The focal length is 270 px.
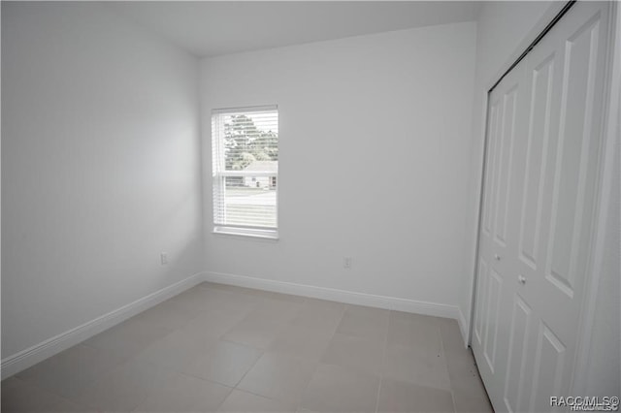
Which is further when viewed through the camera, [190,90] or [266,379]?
[190,90]

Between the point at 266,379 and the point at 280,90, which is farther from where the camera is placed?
the point at 280,90

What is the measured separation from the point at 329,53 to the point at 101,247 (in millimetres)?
2915

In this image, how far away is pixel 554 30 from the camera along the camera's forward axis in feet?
3.77

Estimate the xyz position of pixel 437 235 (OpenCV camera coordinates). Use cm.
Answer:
(127, 29, 276)

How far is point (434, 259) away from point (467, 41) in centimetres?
207

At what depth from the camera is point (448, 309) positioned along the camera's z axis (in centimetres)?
277

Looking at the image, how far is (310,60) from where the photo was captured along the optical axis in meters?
3.00

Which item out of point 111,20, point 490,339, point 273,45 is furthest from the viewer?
point 273,45

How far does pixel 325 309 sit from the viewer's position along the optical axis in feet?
9.67

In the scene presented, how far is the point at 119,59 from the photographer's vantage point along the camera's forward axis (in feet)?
8.30

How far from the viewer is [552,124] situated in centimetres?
113

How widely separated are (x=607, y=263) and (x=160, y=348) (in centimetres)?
274

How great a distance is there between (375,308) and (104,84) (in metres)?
3.37

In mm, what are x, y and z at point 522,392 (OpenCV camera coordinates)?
(985, 864, 1277)

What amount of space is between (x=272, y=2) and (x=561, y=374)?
293 centimetres

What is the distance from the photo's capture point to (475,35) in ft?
8.17

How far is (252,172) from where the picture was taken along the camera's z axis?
3426mm

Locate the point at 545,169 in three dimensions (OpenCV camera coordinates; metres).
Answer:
(1.00, -0.16, 1.17)

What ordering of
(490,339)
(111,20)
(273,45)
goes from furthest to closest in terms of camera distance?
1. (273,45)
2. (111,20)
3. (490,339)

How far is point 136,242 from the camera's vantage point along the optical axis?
2.79 meters

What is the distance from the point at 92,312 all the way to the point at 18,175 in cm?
126

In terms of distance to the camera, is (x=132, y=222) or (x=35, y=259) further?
(x=132, y=222)
